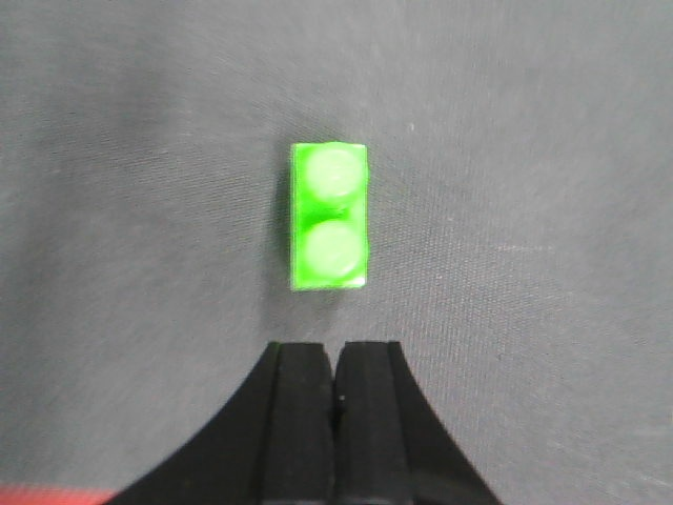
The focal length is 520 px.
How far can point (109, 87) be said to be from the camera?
25.5 cm

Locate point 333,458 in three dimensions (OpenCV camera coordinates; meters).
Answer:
(0.001, 0.033, 0.075)

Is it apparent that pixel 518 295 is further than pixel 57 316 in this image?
Yes

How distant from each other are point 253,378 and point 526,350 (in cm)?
22.0

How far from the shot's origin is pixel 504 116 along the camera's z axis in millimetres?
277

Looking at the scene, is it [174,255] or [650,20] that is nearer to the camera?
[174,255]

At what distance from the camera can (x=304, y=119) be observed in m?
0.265

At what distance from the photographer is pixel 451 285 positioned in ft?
0.890

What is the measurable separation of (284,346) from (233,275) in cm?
15.8

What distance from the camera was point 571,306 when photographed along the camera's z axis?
28.0 centimetres

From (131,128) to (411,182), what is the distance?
0.468 ft

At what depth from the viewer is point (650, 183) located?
0.287 metres

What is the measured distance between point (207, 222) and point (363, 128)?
0.304 feet

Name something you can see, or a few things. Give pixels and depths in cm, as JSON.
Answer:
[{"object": "green block", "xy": [331, 216], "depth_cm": 22.3}]

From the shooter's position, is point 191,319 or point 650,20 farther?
point 650,20

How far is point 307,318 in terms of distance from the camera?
0.860 feet

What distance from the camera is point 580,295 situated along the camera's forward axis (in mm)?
280

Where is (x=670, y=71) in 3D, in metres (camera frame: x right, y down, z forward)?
(0.193, -0.088, 0.291)
